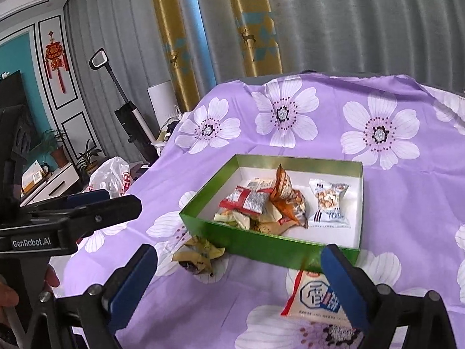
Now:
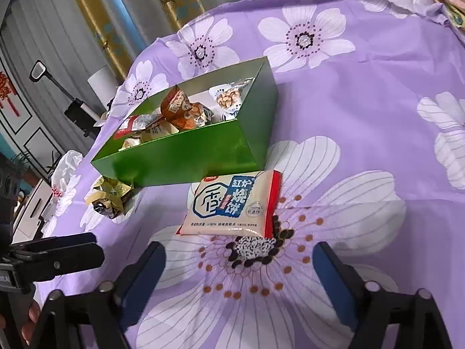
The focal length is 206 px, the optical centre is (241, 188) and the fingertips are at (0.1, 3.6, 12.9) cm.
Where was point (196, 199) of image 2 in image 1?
[302, 290]
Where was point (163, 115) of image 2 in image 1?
[271, 198]
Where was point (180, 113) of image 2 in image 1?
[284, 199]
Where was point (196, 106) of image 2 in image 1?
[299, 195]
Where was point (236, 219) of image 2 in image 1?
[336, 314]
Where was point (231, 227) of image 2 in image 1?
[331, 319]
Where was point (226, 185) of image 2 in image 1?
[327, 285]
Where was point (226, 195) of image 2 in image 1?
[327, 293]
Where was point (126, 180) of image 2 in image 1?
[215, 242]
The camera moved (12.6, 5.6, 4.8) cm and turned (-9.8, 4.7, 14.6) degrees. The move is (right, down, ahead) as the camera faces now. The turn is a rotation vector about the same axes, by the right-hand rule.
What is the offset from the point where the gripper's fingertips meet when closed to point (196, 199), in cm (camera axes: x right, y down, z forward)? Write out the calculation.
In image 1: (302, 290)
Lens distortion: too large to triangulate
Depth ~ 20.1 cm
Right of the camera = (x - centre x) * depth / focal length = (196 - 241) * 20.1 / 206 = -4.4 cm
Down from the camera = (y - centre y) * depth / focal length = (199 - 188) * 20.1 / 206 = 1.1 cm
From the fingertips = (right, down, depth) - fingertips = (-4.4, 1.1, 20.1) - (0.1, 3.6, 12.9) = (-4.5, -2.5, 7.2) cm
Between the fingers? no
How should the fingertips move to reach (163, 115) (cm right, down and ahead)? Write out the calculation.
In image 1: (271, 198)
Lens distortion: too large to triangulate
Depth ~ 26.3 cm
Right of the camera ~ -11.0 cm
Down from the camera ~ -10.3 cm
From the fingertips = (right, down, depth) - fingertips = (-11.0, -10.3, 26.3) - (0.1, 3.6, 12.9) = (-11.1, -13.9, 13.4) cm
Between the fingers? no
